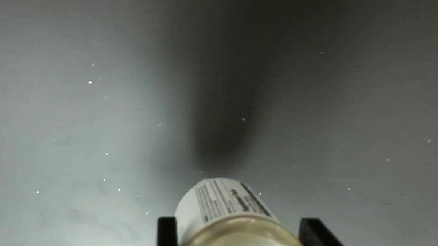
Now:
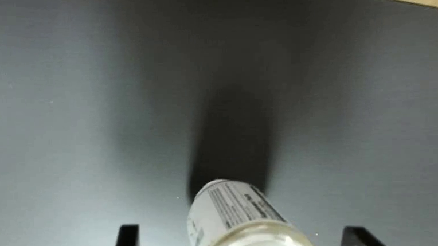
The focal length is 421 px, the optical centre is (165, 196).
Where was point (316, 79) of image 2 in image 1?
out of view
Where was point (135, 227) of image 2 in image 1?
on the gripper
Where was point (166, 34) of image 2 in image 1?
out of view
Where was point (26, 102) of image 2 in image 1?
out of view
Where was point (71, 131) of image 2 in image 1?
out of view
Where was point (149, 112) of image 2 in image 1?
out of view
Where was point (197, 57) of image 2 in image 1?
out of view
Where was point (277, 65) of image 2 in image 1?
out of view
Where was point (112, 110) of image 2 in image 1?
out of view
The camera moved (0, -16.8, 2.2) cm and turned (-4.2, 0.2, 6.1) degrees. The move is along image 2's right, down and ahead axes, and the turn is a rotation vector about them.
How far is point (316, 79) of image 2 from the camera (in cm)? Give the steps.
Same point in image 1: out of view, so can't triangulate
Depth ≈ 25.3 cm
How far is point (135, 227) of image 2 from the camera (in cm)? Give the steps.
Same point in image 1: it moves with the camera, so can't triangulate
Depth ≈ 14.9 cm
